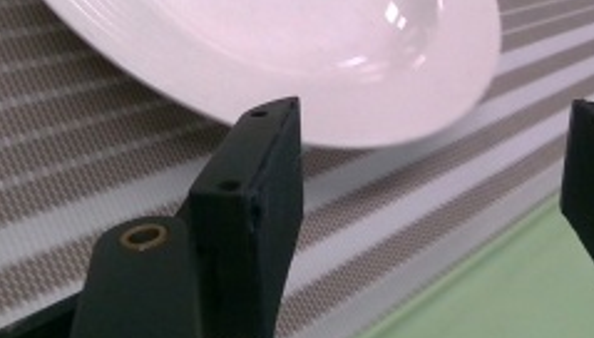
Find the distance between the spot at pixel 160,118 and the camera. (Unit: mm)
About 199 millimeters
How far would I have to move to get from the spot at pixel 259,331 to the spot at pixel 50,170 in a straight line (mm)?
About 127 millimeters
How far away does the spot at pixel 50,170 sit from the point where this was shot (mm)?
About 178 millimeters
